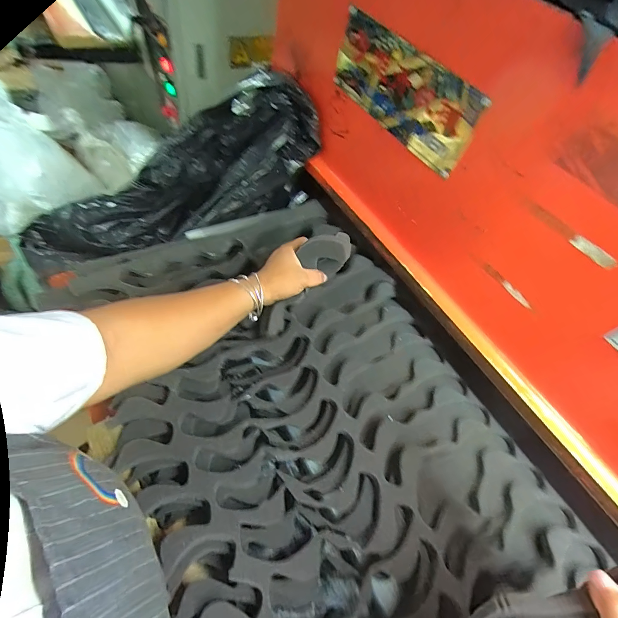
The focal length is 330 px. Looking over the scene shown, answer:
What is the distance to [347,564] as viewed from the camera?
0.393m

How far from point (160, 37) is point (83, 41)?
0.274 meters

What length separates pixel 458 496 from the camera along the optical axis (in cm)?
43.7

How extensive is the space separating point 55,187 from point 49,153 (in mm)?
185

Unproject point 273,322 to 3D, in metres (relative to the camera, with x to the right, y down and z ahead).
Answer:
(-0.056, 0.022, 0.514)

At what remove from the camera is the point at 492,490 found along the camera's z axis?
0.450 meters

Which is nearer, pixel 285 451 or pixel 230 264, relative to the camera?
pixel 285 451

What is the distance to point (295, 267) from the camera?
0.487 metres

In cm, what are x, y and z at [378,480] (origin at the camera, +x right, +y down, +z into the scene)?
(9.0, 22.2, 42.9)

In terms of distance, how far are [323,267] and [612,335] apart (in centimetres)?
34.9

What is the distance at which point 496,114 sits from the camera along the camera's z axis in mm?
387

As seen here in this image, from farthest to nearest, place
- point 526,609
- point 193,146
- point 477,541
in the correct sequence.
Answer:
point 193,146 > point 477,541 > point 526,609

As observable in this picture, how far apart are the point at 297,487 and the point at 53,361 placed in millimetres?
312

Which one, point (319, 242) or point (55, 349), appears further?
point (319, 242)

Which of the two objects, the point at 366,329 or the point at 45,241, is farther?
the point at 45,241

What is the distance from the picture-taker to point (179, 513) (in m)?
0.406

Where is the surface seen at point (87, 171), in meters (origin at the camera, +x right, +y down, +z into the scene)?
(-0.858, -0.533, 1.279)

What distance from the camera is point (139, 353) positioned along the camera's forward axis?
39.0cm

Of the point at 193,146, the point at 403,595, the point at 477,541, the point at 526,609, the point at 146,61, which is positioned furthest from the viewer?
the point at 146,61

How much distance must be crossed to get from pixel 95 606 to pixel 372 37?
2.325 feet

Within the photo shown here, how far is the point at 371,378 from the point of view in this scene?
1.675ft

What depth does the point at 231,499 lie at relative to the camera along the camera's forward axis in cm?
40.5

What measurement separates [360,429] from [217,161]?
0.622 m
